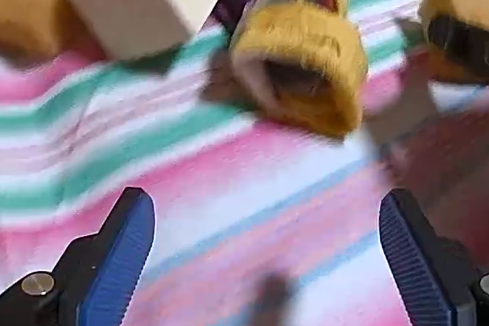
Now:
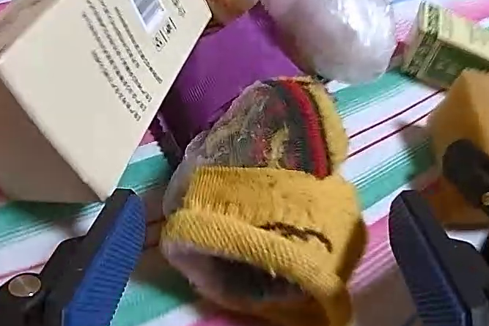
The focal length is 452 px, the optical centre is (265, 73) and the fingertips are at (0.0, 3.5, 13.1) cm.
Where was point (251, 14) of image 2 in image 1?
out of view
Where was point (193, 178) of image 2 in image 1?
[250, 18]
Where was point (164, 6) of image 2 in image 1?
out of view
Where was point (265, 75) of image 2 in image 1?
out of view
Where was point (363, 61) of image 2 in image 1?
out of view
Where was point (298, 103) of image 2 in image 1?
out of view
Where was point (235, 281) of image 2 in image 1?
[279, 86]
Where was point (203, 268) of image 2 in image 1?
[258, 73]
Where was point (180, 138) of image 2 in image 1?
[235, 13]
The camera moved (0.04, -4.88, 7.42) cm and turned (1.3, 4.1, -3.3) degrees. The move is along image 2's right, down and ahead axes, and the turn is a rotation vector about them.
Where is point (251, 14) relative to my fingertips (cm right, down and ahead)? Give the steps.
In image 1: out of view, so can't triangulate
Depth ~ 18.1 cm
Right of the camera = (x - centre x) * depth / focal length = (251 - 265) * 18.1 / 452 = -0.6 cm
Down from the camera = (y - centre y) * depth / focal length = (14 - 73) * 18.1 / 452 = -2.4 cm
Offset = (right, down, depth) - fingertips = (-0.6, -2.4, 18.1) - (0.0, 3.5, 13.1) = (-0.6, -5.9, 5.0) cm
Between the fingers? no
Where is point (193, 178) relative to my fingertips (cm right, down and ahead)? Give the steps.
In image 1: (250, 18)
Lens distortion: small
Without the rotation = (250, 18) rotated by (-1.3, -4.1, 3.3) degrees = (220, 26)
Parallax in y = 26 - 178 = -152 px
Pixels from centre = 26 - 73 = -47 px
Depth = (focal length * move down - pixels from centre * move ahead) / parallax = (452 * (-4.88) - (-47) * 7.42) / (-152) = (-2205.76 - (-348.74)) / (-152) = -1857.02 / (-152) = 12.2 cm
Right of the camera = (x - centre x) * depth / focal length = (193 - 265) * 12.2 / 452 = -1.9 cm
Down from the camera = (y - centre y) * depth / focal length = (178 - 73) * 12.2 / 452 = 2.8 cm
Offset = (right, down, depth) - fingertips = (-1.9, 2.8, 12.2) - (0.0, 3.5, 13.1) = (-1.9, -0.7, -0.9) cm
Between the fingers? yes
